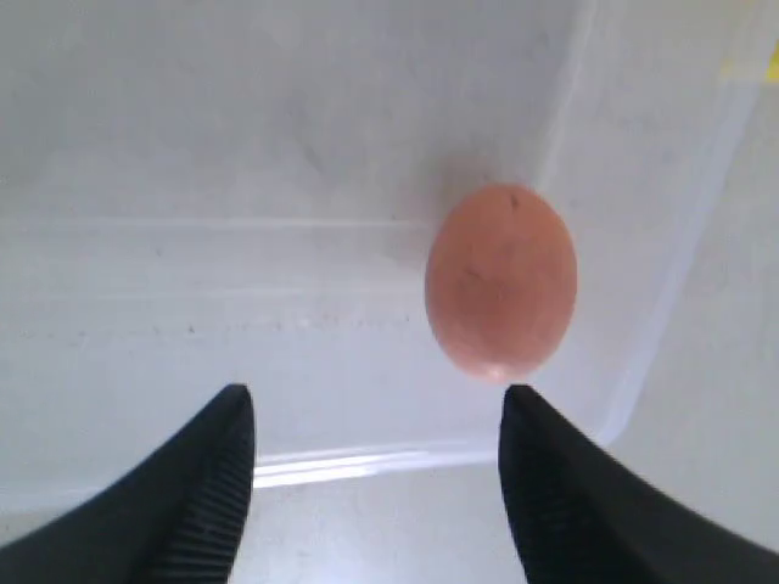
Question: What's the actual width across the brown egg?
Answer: The brown egg: about 4.1 cm.

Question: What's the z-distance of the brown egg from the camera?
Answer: About 15.6 cm.

